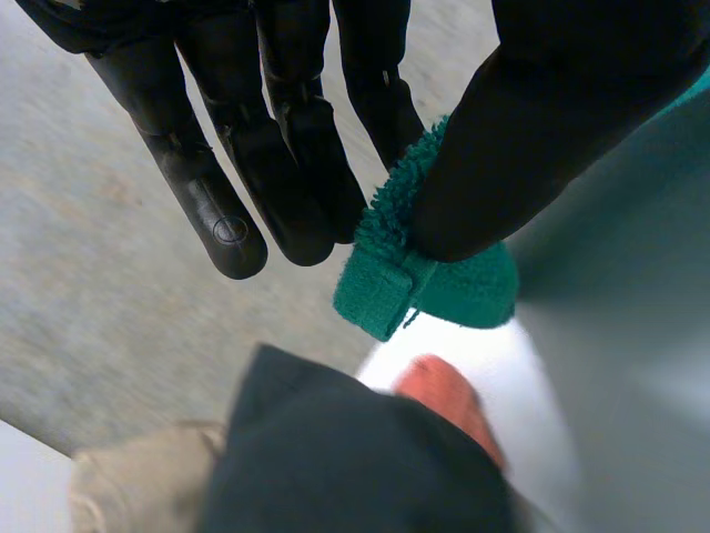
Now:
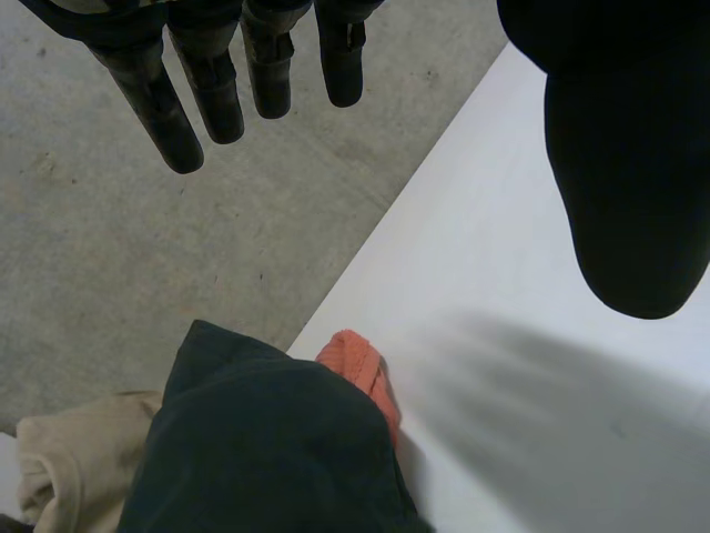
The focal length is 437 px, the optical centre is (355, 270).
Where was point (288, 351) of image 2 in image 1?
[361, 378]
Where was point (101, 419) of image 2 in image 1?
[159, 454]
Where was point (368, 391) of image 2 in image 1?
[464, 430]
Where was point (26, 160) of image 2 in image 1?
[97, 184]
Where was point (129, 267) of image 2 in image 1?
[193, 289]
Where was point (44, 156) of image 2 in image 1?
[114, 179]
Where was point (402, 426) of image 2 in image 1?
[509, 477]
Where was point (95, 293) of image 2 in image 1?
[160, 316]
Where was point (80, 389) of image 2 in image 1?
[145, 415]
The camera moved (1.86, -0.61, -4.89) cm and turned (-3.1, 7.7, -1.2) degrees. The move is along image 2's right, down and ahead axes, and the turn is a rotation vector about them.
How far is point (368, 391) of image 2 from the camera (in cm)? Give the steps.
Match in image 1: (464, 430)
Lens distortion: small
With the camera's turn undone = (464, 430) rotated by (3.1, -7.7, 1.2) degrees = (399, 402)
Shift in x = 399 − 368 = 31 px
Pixels from centre = 399 − 355 = 44 px
Depth = (focal length × move right − pixels from centre × move ahead) / shift = (437 × 1.86 − 44 × (-4.89)) / 31 = (812.82 − (-215.16)) / 31 = 1027.98 / 31 = 33.2 cm
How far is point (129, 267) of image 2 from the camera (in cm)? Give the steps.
Match in image 1: (193, 289)
Lens distortion: small
With the camera's turn undone = (193, 289) rotated by (3.1, -7.7, 1.2) degrees = (122, 262)
Shift in x = 122 − 129 = -7 px, too small to triangulate
Depth by eye ≈ 59.8 cm
